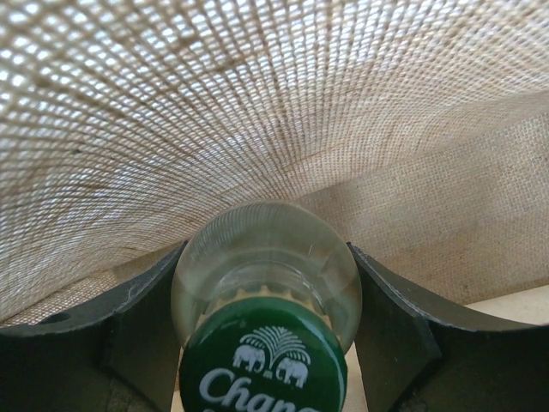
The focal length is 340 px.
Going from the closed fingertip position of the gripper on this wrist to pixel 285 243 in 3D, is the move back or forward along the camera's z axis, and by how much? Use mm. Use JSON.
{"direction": "back", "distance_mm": 47}

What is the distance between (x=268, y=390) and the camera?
7.3 cm

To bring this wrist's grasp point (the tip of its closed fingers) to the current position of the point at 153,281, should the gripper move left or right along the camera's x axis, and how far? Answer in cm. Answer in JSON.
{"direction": "left", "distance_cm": 3.4}

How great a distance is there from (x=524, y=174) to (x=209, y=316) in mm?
218

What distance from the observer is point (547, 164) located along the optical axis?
0.666 feet

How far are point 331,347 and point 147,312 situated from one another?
0.162ft

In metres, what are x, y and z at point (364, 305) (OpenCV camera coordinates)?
(0.031, 0.034, 0.114)

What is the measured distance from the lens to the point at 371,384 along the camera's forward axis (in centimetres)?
10.6

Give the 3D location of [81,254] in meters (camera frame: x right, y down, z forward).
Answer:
(-0.083, 0.021, 0.144)

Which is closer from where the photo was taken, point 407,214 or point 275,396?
point 275,396

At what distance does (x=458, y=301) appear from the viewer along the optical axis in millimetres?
215

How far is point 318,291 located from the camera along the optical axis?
97mm

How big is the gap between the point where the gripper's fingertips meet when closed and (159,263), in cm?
4.8

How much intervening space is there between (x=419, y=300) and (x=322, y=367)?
0.031 meters

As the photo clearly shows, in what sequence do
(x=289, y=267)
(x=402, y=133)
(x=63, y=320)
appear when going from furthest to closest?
(x=402, y=133) > (x=289, y=267) > (x=63, y=320)

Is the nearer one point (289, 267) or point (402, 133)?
point (289, 267)

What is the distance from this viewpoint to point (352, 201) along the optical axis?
215mm

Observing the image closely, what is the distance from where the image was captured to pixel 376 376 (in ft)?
0.334

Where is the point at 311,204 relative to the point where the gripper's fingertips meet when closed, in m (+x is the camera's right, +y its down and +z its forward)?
(0.027, -0.022, 0.066)

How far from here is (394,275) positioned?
0.346 feet

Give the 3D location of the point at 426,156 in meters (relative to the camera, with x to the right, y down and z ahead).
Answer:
(0.096, -0.031, 0.209)

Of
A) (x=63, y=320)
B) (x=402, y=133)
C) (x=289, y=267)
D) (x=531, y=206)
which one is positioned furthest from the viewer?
(x=531, y=206)

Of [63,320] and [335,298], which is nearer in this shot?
[63,320]

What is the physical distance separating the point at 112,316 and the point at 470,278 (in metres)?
0.215

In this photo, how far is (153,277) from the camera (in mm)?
105

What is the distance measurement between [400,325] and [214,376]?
0.150 ft

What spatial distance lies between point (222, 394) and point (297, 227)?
5.2cm
